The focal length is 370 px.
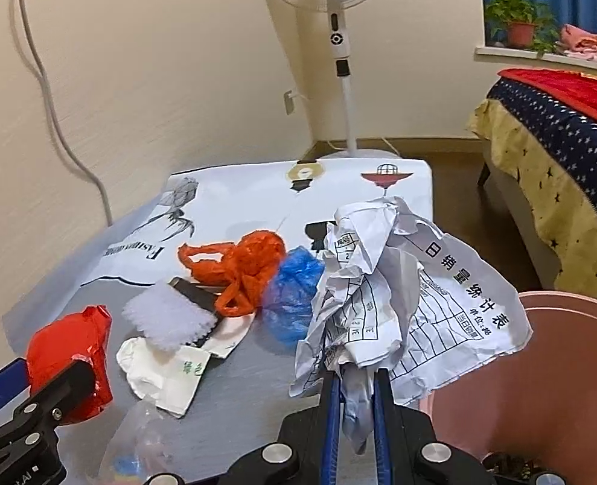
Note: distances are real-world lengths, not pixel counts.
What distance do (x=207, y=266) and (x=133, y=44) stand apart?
49.1 cm

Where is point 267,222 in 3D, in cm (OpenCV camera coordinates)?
(-4.2, -2.8, 50.8)

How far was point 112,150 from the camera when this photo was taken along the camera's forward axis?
1.833 ft

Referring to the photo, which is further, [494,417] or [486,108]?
[486,108]

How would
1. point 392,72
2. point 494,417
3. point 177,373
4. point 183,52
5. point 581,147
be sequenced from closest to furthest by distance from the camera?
point 177,373, point 494,417, point 581,147, point 183,52, point 392,72

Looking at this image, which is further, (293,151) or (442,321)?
(293,151)

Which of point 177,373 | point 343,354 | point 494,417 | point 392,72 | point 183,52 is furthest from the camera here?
point 392,72

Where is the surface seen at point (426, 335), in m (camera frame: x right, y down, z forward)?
(0.048, 0.035, 0.130)

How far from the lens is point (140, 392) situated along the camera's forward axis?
0.28 meters

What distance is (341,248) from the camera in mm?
142

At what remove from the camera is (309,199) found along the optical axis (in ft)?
1.76

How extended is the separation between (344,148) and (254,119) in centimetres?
60.6

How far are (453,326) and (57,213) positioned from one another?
52.9cm

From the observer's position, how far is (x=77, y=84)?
1.520 feet

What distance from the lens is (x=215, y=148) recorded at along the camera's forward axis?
891 millimetres

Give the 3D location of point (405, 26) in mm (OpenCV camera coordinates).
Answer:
(397, -910, 1306)

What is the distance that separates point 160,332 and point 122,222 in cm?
35.1

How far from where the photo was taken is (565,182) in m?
0.44

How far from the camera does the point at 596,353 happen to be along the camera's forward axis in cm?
26.4

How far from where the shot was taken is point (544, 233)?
0.53 m

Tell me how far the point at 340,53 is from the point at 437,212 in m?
0.69

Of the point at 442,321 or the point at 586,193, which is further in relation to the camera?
the point at 586,193

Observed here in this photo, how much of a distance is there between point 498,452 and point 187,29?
0.99 metres
